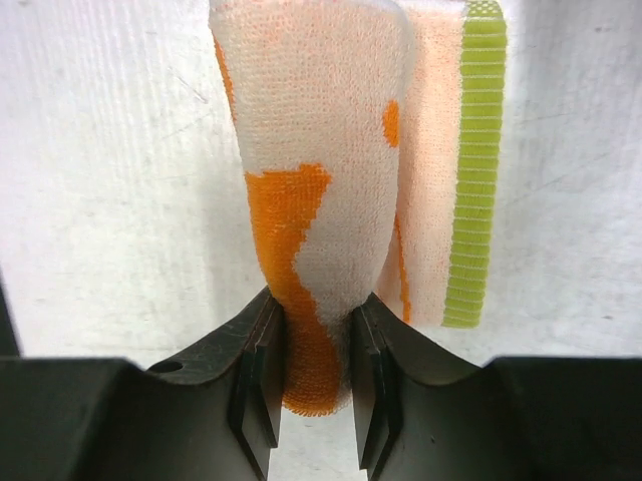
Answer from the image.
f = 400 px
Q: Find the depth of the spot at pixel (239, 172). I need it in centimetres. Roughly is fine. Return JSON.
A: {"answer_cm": 15}
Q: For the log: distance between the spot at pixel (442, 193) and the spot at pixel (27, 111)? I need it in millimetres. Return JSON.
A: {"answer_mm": 166}
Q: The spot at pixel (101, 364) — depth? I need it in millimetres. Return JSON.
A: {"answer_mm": 33}
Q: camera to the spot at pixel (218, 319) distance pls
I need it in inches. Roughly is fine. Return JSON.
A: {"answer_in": 7}
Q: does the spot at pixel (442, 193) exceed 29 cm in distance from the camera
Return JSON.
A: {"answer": false}
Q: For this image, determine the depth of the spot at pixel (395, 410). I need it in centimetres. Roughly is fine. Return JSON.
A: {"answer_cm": 6}
